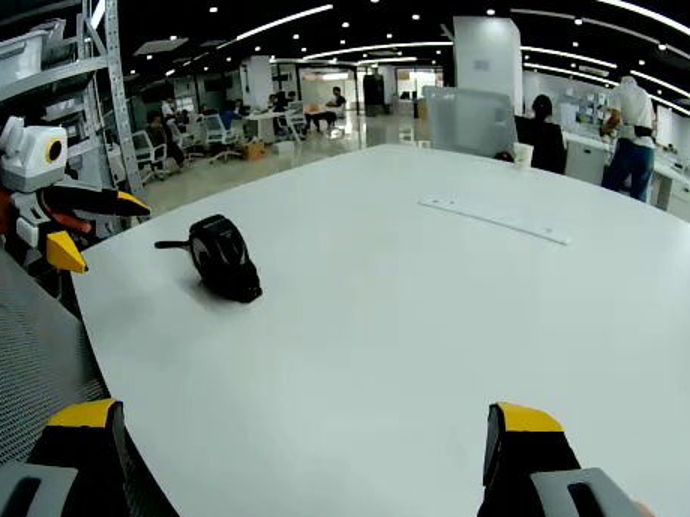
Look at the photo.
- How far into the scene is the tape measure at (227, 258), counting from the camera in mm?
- 323 mm
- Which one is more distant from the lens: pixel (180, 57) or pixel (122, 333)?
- pixel (180, 57)
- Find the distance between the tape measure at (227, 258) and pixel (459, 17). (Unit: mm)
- 5524 mm
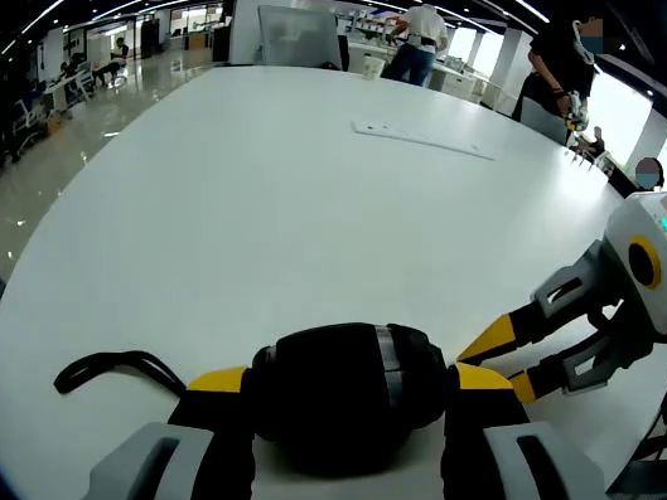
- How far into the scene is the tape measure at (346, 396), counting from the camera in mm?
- 76 mm
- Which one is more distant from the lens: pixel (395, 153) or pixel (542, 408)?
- pixel (395, 153)
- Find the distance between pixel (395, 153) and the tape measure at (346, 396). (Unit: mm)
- 379 mm
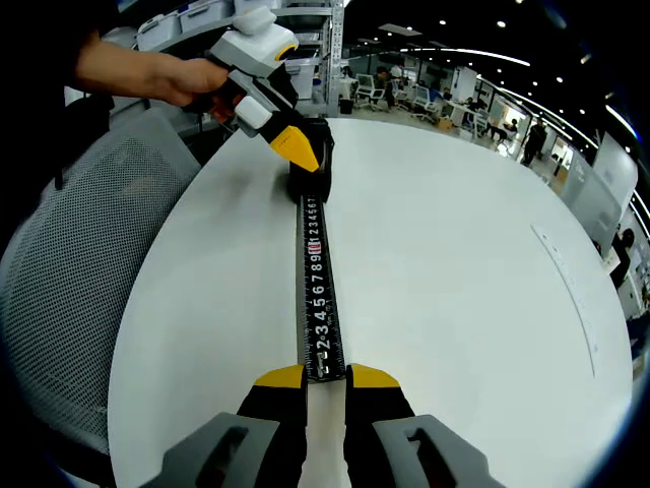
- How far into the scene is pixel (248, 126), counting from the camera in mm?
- 176 mm
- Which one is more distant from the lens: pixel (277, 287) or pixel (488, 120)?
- pixel (488, 120)
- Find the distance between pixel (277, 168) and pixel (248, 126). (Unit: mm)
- 111 mm
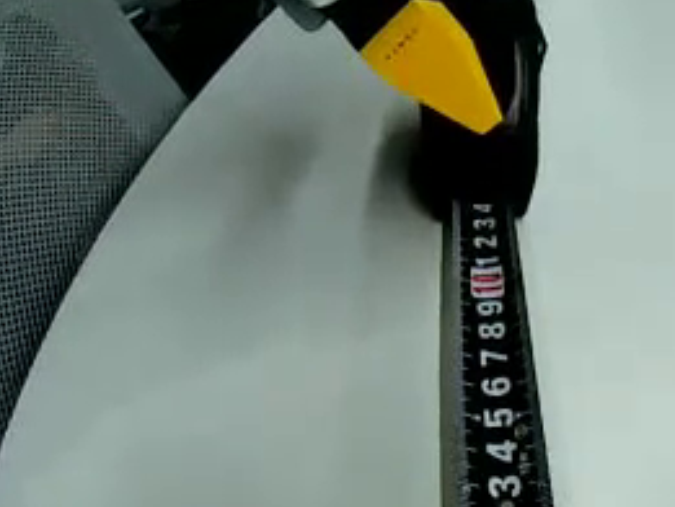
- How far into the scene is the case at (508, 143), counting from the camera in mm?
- 188 mm
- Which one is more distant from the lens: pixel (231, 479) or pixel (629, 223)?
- pixel (629, 223)
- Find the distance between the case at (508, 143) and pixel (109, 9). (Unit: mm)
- 287 mm
